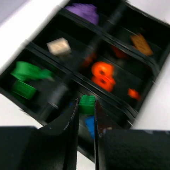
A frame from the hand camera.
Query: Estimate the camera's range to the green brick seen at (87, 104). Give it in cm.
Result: 14.1
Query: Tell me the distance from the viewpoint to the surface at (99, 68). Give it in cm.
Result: 36.8
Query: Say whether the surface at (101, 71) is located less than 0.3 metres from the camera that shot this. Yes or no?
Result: No
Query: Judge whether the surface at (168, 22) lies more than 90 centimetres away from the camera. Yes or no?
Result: No
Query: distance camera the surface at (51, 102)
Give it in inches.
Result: 11.2
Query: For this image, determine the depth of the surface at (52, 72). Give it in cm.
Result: 37.4
